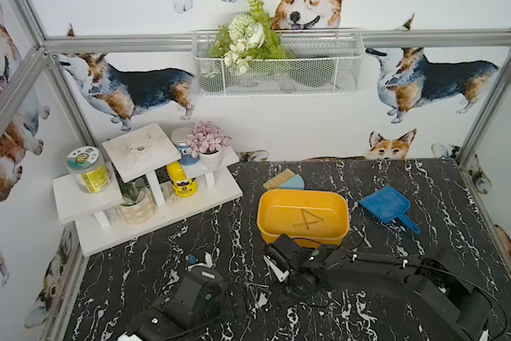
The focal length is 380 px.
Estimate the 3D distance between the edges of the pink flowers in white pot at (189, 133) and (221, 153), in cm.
9.4
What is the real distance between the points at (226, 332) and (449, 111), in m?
0.89
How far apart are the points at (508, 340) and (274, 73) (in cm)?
81.4
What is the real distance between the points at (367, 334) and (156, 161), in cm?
65.2
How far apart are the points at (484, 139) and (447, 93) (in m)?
0.21
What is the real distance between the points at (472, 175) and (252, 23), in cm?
88.7
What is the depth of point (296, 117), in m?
1.15
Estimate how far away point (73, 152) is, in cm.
92.8
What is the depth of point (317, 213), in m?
1.11
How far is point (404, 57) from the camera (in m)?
1.01
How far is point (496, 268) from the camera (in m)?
1.00
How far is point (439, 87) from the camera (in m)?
1.08
